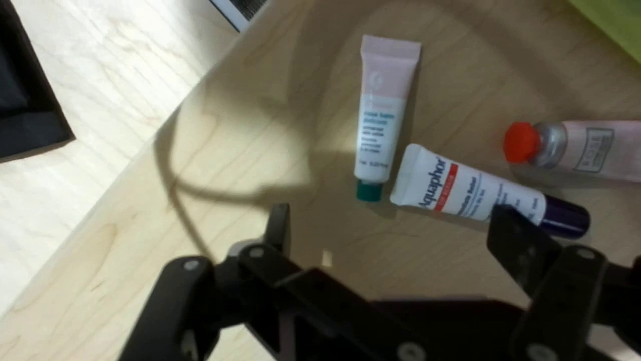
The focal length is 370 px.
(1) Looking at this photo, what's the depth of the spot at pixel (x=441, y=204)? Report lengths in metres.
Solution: 0.162 metres
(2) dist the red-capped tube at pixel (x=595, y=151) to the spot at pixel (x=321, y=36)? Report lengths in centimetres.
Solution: 12.3 centimetres
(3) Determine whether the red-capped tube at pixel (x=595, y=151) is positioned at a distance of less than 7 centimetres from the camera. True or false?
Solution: false
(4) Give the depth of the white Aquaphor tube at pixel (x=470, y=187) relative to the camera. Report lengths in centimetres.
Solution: 15.7 centimetres
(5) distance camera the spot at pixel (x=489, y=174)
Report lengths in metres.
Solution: 0.170 metres
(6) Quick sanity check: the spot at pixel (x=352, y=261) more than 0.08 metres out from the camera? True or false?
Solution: true
